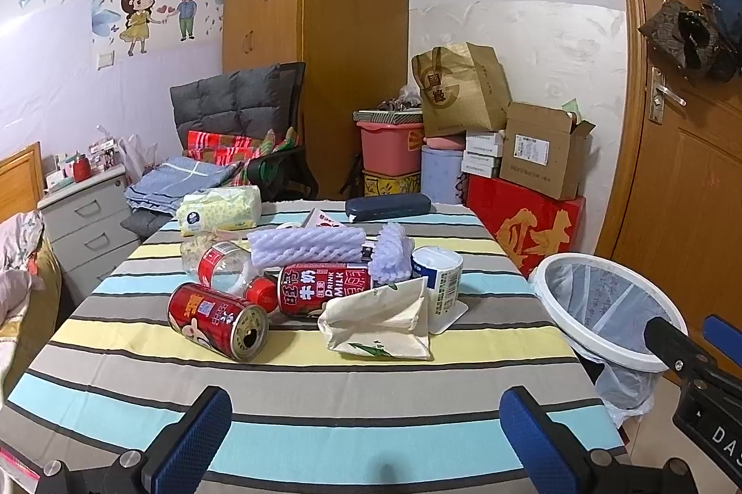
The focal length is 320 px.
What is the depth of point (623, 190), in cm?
72.7
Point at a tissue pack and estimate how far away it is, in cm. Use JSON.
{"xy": [221, 210], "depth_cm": 45.1}
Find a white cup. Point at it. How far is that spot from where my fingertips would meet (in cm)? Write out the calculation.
Where the fingertips would meet: at (366, 378), depth ≈ 13.1 cm
White cup: at (440, 279), depth ≈ 26.5 cm
Ahead = object depth − fingertip depth = 26.5 − 13.1 = 13.4 cm
Right of the fingertips ≈ 6.1 cm
Down from the fingertips ≈ -4.7 cm
Total distance = √(ahead² + right² + down²) = √(13.4² + 6.1² + (-4.7)²) = 15.5 cm
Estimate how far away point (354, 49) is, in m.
0.950
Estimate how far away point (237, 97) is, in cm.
77.4
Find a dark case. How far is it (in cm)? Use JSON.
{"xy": [387, 206], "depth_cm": 50.6}
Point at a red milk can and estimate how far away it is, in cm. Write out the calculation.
Location: (324, 289)
Edges: (277, 291), (370, 285)
Span in the image = √((370 − 277)² + (291 − 285)²) = 93 px
True span ≈ 8.0 cm
Depth = focal length × true span ÷ span in the image = 320 × 8.0 ÷ 93 = 27.5 cm
